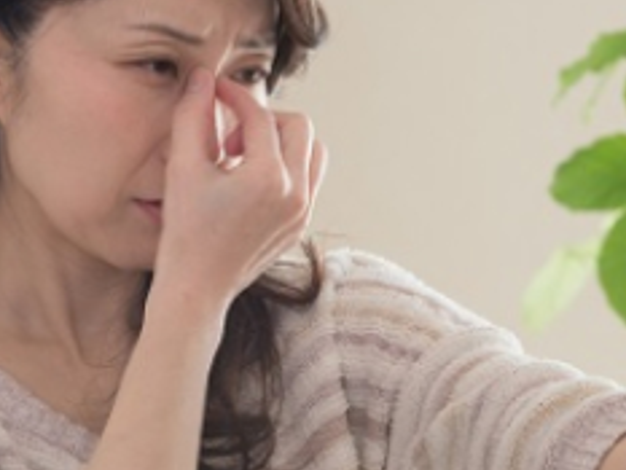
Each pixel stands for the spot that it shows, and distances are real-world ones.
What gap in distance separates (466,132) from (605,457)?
222 cm

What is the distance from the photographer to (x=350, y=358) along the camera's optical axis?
155cm

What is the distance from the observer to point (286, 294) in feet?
5.12

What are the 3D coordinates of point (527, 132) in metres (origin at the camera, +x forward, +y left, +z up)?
(3.54, -0.34, 0.16)

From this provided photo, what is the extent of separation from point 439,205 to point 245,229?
2.27 m

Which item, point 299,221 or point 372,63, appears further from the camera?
point 372,63

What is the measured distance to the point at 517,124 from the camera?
139 inches

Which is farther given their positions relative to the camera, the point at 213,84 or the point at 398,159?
the point at 398,159

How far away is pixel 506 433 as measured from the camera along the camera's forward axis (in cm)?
142

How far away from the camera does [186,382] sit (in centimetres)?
131

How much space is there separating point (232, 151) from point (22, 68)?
6.7 inches

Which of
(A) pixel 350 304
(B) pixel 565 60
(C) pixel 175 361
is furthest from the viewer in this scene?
(B) pixel 565 60

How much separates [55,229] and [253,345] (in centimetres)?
16

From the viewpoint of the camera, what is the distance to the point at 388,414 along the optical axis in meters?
1.54

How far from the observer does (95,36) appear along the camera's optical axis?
1.42 metres

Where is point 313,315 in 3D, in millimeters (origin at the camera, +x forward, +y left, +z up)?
(1561, 0, -57)

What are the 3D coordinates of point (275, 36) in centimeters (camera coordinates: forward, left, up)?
(147, 2, 13)

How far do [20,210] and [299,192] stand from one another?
0.92 ft

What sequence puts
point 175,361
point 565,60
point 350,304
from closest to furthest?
point 175,361
point 350,304
point 565,60

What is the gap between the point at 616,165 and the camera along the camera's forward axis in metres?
2.54

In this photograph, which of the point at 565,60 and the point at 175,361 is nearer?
the point at 175,361

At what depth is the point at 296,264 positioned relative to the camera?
1.60 m

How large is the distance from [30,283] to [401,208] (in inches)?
81.7
